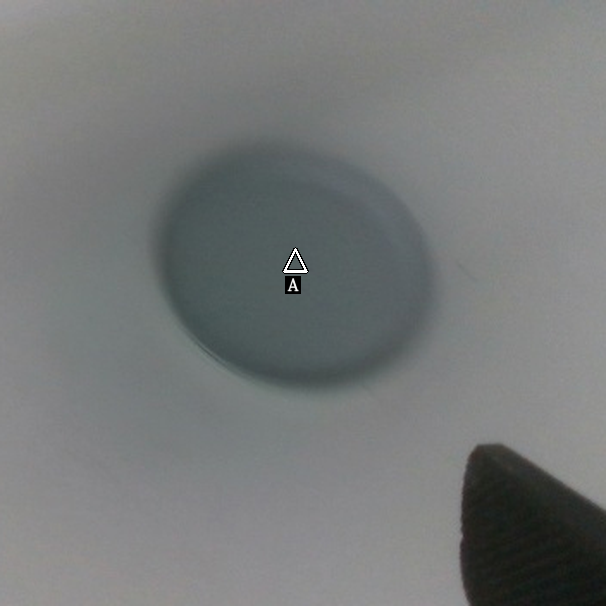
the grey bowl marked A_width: 19.0 centimetres
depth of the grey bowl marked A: 52.9 centimetres
